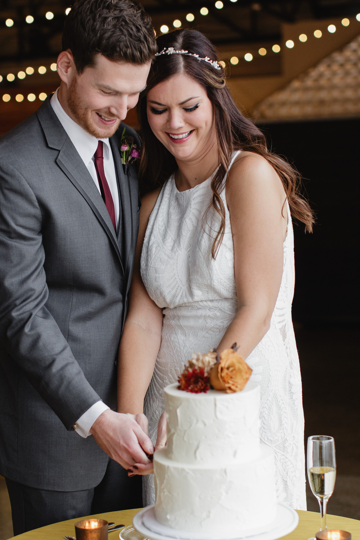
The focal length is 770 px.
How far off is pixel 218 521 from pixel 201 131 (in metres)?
1.15

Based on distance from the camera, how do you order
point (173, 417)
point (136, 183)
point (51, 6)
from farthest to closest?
1. point (51, 6)
2. point (136, 183)
3. point (173, 417)

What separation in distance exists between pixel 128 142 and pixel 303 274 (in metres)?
7.14

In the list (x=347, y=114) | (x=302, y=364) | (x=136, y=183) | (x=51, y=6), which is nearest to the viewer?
(x=136, y=183)

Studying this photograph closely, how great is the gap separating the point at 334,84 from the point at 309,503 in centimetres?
637

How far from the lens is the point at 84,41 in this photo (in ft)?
5.97

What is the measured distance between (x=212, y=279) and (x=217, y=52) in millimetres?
635

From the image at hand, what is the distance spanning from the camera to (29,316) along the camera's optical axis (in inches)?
69.9

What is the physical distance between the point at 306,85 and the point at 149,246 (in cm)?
751

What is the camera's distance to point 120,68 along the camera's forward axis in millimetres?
1827

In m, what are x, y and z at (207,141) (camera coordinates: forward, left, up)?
(2.18, -0.08, 0.36)

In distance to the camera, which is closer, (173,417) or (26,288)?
(173,417)

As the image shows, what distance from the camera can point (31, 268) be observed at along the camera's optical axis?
181 centimetres

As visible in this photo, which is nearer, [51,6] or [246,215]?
[246,215]

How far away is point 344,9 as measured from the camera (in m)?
12.4

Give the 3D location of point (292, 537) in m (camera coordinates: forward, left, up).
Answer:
(1.61, -0.24, -0.57)

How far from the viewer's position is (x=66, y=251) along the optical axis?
1.87 metres

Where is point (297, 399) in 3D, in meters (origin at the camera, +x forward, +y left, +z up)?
(2.18, -0.33, -0.37)

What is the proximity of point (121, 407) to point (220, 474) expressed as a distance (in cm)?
74

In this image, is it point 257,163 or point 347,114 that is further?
point 347,114

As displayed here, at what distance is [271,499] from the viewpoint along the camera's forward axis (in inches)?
53.7

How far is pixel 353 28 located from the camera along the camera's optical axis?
9060mm

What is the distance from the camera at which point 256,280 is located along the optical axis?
1978 millimetres
